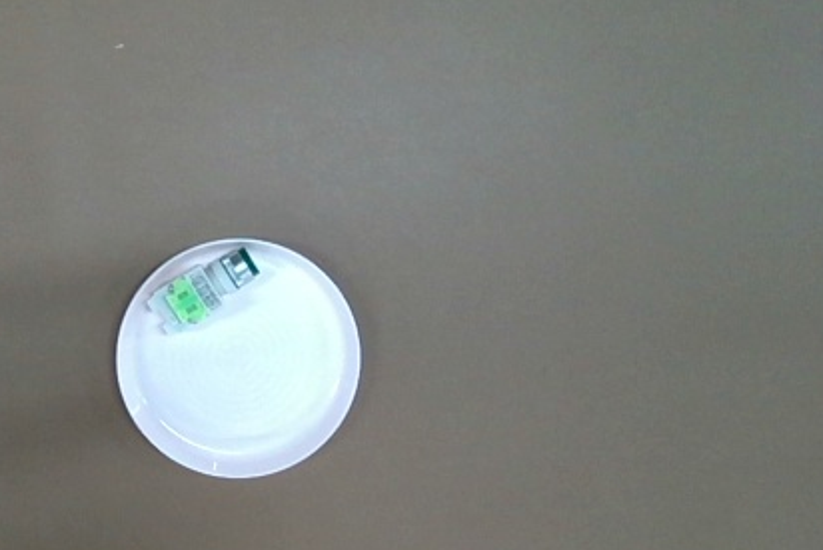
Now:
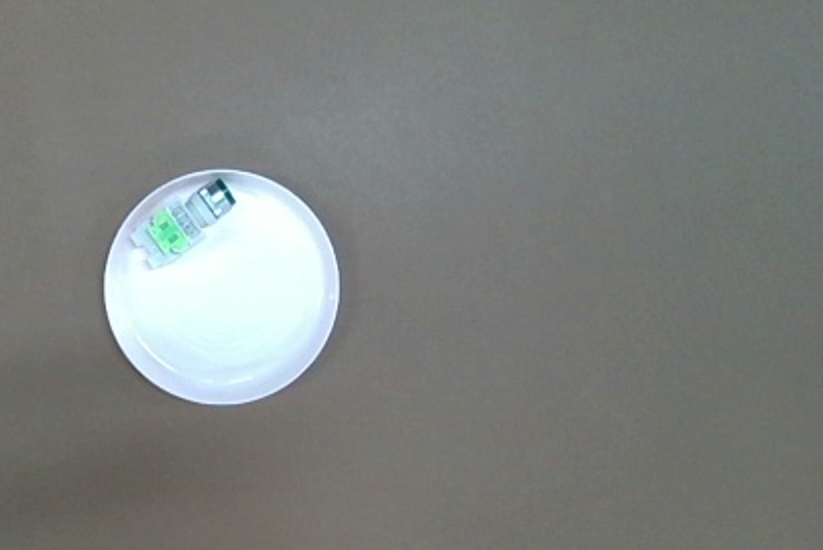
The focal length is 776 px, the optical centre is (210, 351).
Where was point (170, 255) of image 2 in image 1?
[188, 324]
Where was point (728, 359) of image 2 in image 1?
[747, 456]
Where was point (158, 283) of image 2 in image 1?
[173, 350]
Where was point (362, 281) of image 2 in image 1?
[383, 358]
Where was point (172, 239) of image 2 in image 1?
[191, 309]
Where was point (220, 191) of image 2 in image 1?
[243, 261]
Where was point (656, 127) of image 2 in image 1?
[696, 219]
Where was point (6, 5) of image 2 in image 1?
[28, 48]
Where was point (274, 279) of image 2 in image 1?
[293, 351]
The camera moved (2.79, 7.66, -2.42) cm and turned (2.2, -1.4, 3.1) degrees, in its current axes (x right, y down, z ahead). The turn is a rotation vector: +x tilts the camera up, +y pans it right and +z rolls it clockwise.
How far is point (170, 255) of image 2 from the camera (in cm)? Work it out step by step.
In image 1: (188, 324)
Lens distortion: small
Corrected for the turn = (188, 324) rotated by (-2.2, 1.4, -3.1) degrees = (206, 355)
Parallax in y = 355 − 255 = 100 px
Pixels from centre = 355 − 351 = 4 px
Depth = (focal length × move down − pixels from centre × move ahead) ÷ parallax = (776 × 7.66 − 4 × (-2.42)) ÷ 100 = (5944.16 − (-9.68)) ÷ 100 = 5953.84 ÷ 100 = 59.5 cm
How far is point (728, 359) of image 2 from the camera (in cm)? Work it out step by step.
In image 1: (747, 456)
Lens distortion: small
Corrected for the turn = (747, 456) rotated by (-2.2, 1.4, -3.1) degrees = (784, 458)
Parallax in y = 458 − 359 = 99 px
Pixels from centre = 458 − 351 = 107 px
Depth = (focal length × move down − pixels from centre × move ahead) ÷ parallax = (776 × 7.66 − 107 × (-2.42)) ÷ 99 = (5944.16 − (-258.94)) ÷ 99 = 6203.1 ÷ 99 = 62.7 cm
